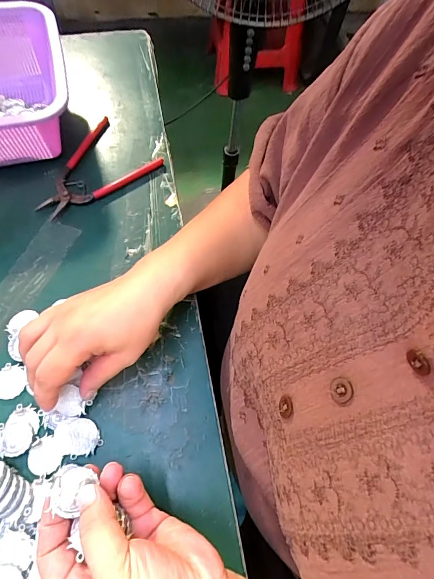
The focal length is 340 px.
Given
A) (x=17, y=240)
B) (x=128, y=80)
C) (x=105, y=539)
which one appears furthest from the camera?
(x=128, y=80)

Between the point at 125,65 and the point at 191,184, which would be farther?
the point at 191,184

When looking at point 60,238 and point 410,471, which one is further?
point 60,238

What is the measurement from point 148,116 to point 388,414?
1.514 ft

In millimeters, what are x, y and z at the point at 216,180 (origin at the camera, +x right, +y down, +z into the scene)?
(-1, -512, 1620)

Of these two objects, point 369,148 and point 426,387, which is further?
point 369,148

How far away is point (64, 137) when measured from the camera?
444 millimetres

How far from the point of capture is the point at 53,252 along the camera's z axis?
1.218ft

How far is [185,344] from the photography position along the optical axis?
1.089 feet

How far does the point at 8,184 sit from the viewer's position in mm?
397

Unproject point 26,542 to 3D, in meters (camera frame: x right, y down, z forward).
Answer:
(-0.140, 0.185, 0.251)

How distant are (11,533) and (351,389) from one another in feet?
0.872

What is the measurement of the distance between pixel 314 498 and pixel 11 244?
1.205 feet

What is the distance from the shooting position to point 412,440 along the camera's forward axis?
0.498 ft

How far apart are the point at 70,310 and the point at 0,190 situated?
228 millimetres

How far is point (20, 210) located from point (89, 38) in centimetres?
33.2

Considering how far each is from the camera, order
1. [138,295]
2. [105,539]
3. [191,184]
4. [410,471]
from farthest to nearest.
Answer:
1. [191,184]
2. [138,295]
3. [105,539]
4. [410,471]

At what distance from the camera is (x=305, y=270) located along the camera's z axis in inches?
8.37

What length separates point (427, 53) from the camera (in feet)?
0.559

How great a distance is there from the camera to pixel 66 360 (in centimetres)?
24.5

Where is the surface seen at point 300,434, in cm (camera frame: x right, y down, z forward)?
(4.6, 8.1, 19.2)

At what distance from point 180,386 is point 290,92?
1.774 meters

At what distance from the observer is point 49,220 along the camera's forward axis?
1.261 ft
